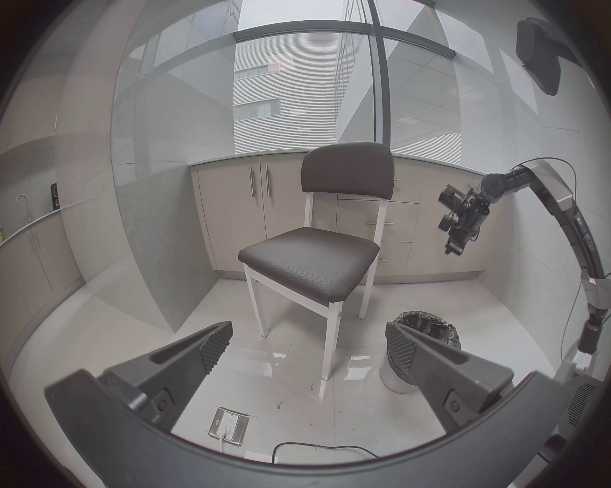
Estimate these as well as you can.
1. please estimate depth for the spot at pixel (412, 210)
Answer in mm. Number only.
772
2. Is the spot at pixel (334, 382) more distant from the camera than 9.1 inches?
Yes.
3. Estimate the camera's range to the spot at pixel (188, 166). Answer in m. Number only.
0.727
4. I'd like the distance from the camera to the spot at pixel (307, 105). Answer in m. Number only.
1.021
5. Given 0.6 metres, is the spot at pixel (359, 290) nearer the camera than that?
No.
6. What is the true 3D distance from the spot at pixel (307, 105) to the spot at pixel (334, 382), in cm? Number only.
165.8
